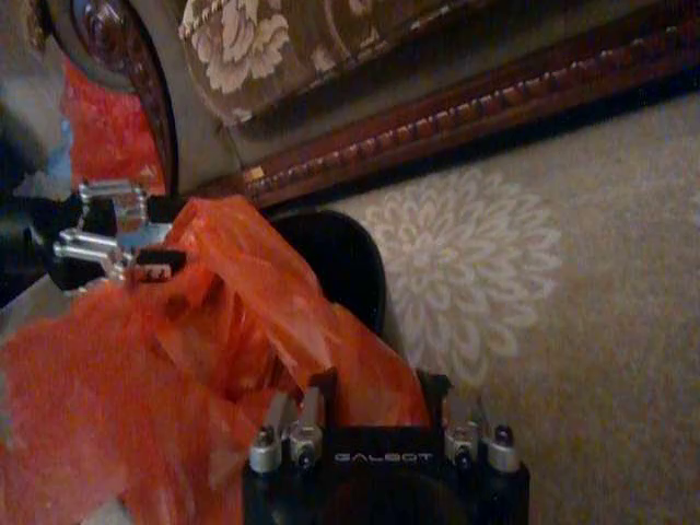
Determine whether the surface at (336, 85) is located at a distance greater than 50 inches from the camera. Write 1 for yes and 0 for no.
0
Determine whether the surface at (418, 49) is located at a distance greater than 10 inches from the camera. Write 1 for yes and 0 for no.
1
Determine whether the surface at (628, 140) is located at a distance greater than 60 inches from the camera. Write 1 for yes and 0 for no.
0
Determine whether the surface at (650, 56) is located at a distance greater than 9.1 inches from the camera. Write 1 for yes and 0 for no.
1
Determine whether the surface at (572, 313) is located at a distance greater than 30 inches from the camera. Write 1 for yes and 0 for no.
0
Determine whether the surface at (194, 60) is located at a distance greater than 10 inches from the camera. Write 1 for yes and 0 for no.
1
